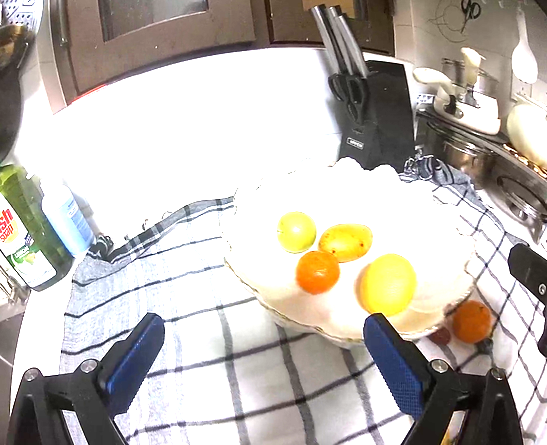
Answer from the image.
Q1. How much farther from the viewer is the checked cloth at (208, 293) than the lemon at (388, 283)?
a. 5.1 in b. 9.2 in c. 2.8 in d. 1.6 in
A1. c

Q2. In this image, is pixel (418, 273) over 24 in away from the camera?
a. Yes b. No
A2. b

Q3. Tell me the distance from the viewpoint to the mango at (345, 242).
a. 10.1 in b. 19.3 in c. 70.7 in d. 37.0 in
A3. a

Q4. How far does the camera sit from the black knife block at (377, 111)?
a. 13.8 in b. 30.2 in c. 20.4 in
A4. a

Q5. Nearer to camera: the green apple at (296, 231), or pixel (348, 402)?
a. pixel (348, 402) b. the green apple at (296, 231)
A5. a

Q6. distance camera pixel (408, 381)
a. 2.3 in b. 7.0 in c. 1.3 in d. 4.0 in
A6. a

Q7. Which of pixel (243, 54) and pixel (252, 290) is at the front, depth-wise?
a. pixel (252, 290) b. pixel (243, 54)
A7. a

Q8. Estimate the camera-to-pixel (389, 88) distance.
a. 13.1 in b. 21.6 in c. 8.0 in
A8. a

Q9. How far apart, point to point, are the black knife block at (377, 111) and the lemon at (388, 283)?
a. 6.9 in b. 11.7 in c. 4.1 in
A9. b

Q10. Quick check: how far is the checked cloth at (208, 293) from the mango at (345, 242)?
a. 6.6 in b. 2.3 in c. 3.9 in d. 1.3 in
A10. a

